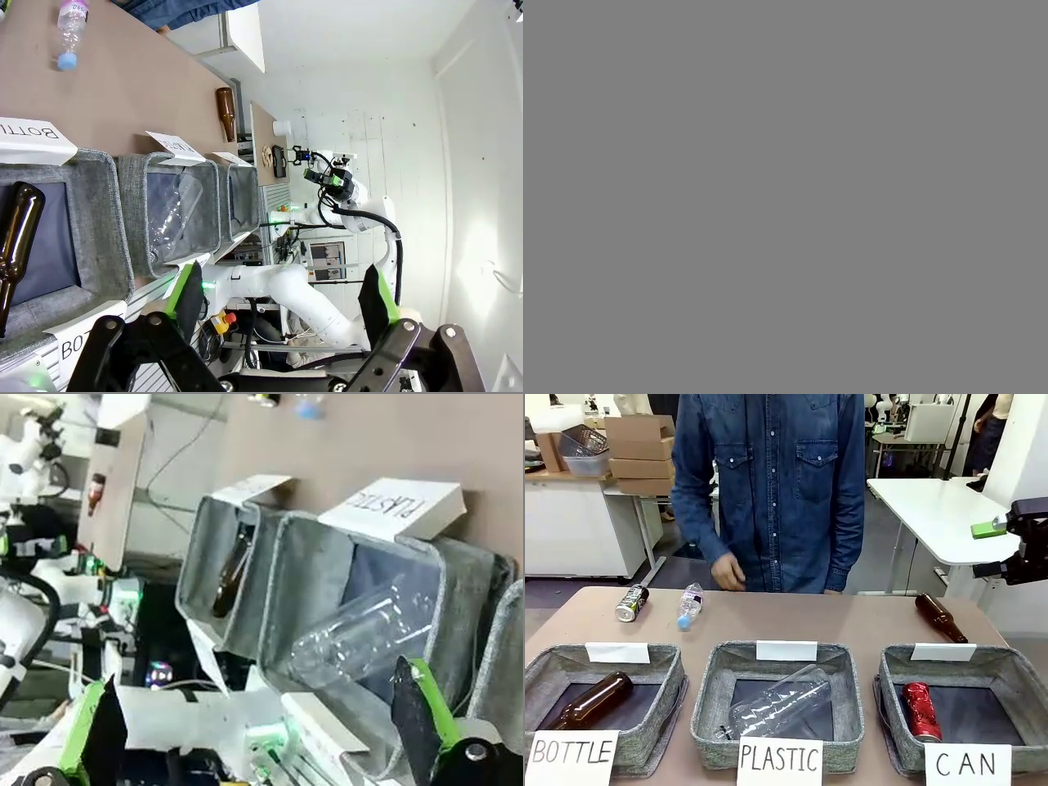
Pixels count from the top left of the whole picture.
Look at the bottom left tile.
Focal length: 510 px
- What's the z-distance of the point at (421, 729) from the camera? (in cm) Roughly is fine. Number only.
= 12
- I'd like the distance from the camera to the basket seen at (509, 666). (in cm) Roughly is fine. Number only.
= 36
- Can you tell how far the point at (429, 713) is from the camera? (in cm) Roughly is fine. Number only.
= 12
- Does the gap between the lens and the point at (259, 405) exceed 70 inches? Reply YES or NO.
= NO
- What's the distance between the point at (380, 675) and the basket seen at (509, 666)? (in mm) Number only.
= 222
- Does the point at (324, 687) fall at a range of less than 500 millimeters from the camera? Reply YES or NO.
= NO
